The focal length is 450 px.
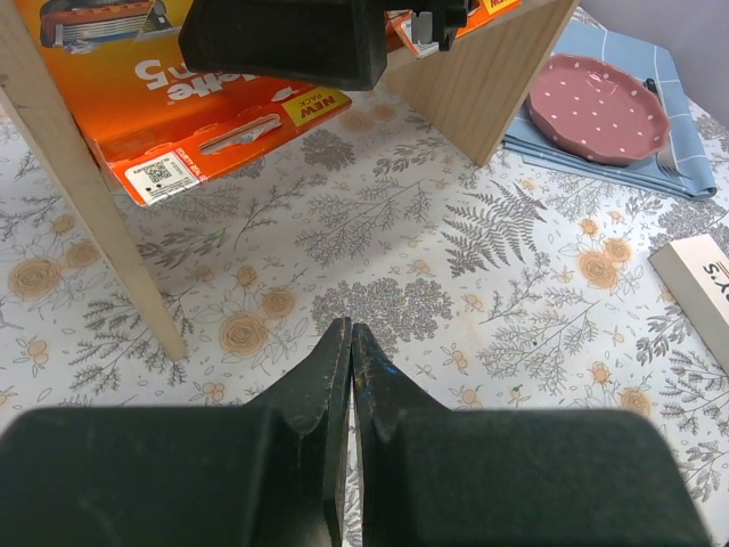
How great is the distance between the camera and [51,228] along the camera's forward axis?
1.304ft

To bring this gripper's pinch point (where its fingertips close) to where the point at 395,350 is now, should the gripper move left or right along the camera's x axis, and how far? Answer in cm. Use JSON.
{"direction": "right", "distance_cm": 3.7}

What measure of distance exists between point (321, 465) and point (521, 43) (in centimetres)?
45.1

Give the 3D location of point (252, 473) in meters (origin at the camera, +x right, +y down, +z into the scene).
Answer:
(-0.007, 0.014, 0.031)

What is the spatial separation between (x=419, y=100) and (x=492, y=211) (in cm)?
16.5

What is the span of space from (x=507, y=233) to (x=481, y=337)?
131 millimetres

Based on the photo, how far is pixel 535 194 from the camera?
510mm

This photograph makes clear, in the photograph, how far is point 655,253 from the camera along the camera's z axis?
49.2 centimetres

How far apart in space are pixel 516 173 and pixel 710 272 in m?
0.219

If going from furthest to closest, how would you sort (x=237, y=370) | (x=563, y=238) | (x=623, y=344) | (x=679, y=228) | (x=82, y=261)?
(x=679, y=228) > (x=563, y=238) > (x=623, y=344) > (x=82, y=261) > (x=237, y=370)

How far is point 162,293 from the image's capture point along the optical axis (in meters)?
0.384

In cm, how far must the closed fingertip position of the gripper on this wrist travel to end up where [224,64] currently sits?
10.3

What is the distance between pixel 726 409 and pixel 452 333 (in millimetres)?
266

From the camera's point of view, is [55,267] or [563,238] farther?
[563,238]

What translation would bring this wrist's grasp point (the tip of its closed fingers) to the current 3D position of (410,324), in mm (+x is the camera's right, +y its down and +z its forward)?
(51, 24, 255)

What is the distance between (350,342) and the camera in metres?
0.122

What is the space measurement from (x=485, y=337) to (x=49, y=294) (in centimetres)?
37.9

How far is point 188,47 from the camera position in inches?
6.19

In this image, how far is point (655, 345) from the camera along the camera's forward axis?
43.2 cm

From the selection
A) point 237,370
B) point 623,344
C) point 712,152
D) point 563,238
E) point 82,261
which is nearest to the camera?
point 237,370

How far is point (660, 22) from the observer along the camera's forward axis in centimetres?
69.5

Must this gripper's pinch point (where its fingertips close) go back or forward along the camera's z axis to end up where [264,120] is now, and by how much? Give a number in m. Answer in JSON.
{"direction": "forward", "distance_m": 0.031}

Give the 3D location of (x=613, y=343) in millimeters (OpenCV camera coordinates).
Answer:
(248, 63, 426)

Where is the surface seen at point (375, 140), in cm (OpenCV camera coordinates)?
(2.3, -15.7, 51.2)

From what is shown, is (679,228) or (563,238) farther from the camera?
(679,228)

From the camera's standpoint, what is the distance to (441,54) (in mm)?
475

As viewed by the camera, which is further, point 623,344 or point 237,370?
point 623,344
